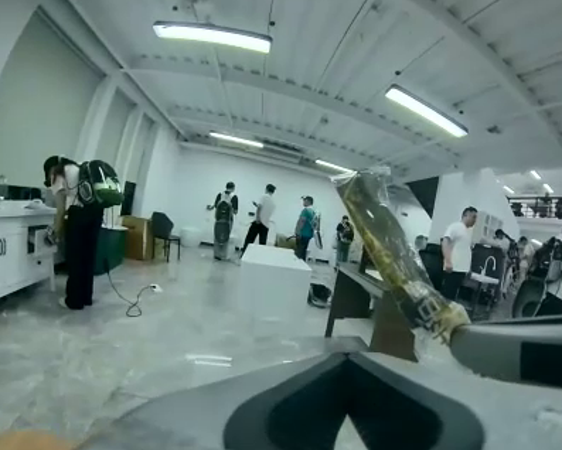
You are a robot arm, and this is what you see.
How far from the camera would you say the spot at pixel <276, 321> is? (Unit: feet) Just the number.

6.9

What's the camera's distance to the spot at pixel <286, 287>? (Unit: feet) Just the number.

7.2

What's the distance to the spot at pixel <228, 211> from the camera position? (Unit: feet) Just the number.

14.9

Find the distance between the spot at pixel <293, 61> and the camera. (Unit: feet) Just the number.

7.5

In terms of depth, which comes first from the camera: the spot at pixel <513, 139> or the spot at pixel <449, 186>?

spot at pixel <513, 139>

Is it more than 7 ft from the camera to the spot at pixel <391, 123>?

yep

